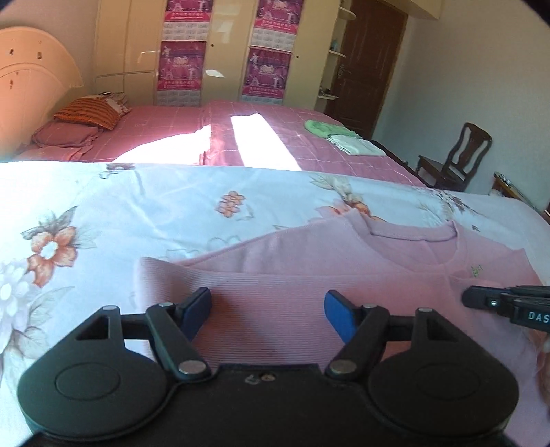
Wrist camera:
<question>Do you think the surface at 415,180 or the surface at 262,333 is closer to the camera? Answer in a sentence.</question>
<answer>That would be the surface at 262,333.</answer>
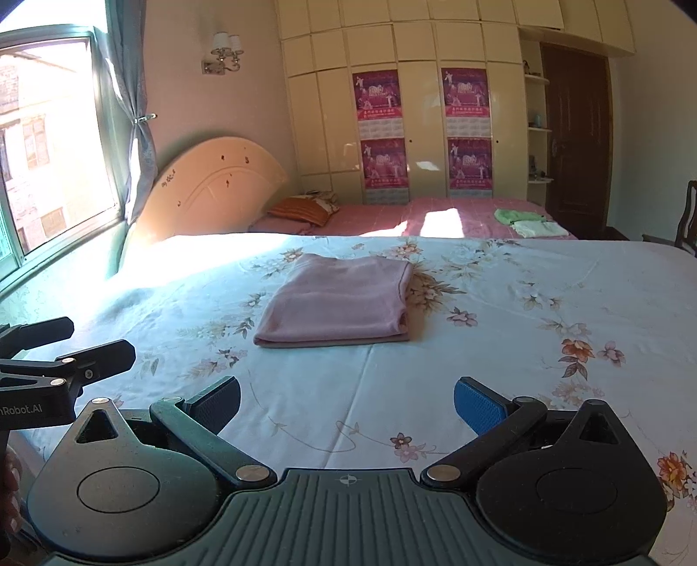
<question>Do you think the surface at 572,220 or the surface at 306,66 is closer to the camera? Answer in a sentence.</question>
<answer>That would be the surface at 306,66.</answer>
